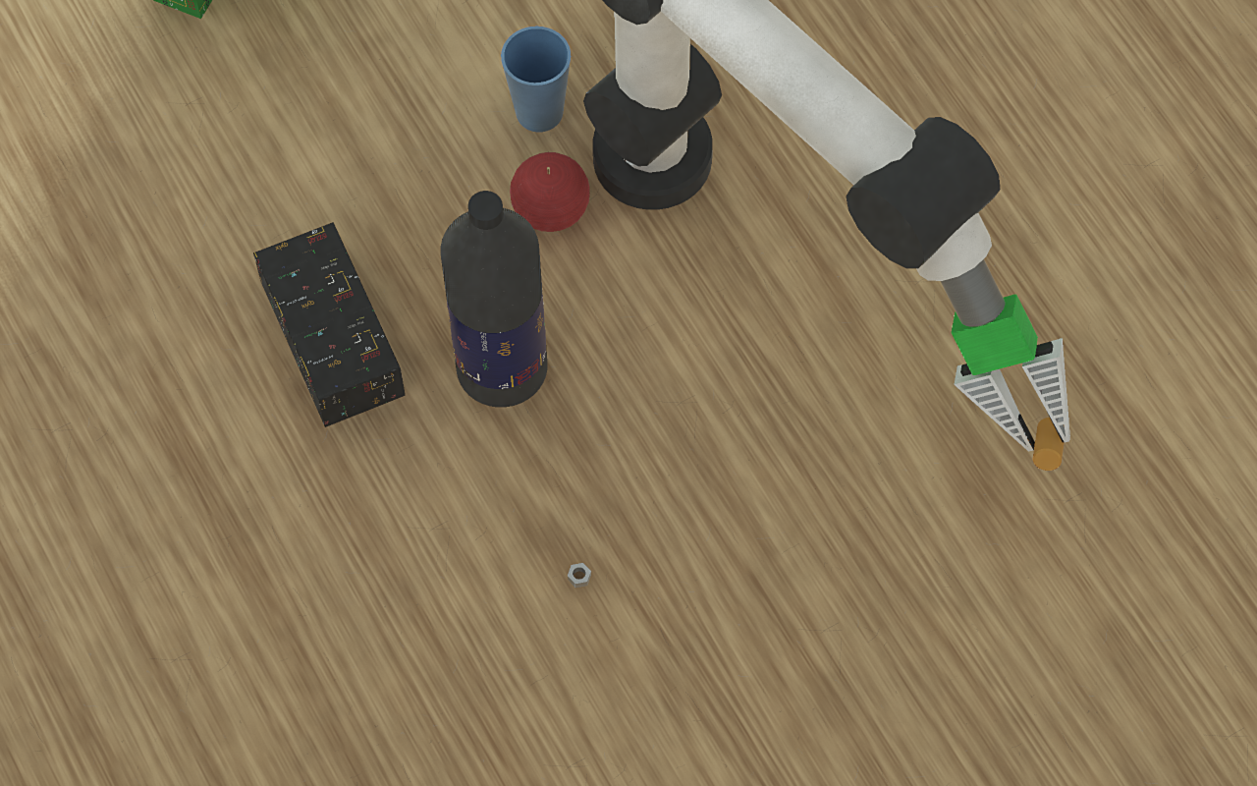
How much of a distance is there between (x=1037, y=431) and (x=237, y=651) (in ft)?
2.49

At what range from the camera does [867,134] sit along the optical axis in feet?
8.02

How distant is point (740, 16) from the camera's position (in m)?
2.47

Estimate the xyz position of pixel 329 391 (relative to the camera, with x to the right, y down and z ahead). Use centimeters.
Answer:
(-27.9, -0.1, 267.7)

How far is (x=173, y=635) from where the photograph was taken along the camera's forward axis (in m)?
2.64

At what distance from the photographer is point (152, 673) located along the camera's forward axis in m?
2.62

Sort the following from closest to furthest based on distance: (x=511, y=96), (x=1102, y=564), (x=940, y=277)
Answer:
(x=940, y=277)
(x=1102, y=564)
(x=511, y=96)

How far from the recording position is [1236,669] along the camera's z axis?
261.5 centimetres

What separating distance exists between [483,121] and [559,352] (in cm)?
27.1

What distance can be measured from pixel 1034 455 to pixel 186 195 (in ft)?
2.89

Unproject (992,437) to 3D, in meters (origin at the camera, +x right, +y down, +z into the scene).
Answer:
(0.345, 0.042, 2.718)

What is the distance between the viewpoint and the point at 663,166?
9.187 feet

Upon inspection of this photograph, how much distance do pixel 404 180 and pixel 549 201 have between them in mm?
172

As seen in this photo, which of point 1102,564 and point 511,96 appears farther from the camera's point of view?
point 511,96

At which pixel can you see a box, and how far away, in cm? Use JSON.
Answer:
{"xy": [329, 324], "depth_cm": 270.7}

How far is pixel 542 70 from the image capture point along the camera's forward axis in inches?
112.35

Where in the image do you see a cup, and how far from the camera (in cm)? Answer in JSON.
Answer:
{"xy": [537, 76], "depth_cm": 286.2}

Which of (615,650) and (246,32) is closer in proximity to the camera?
(615,650)

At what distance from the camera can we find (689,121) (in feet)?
8.97
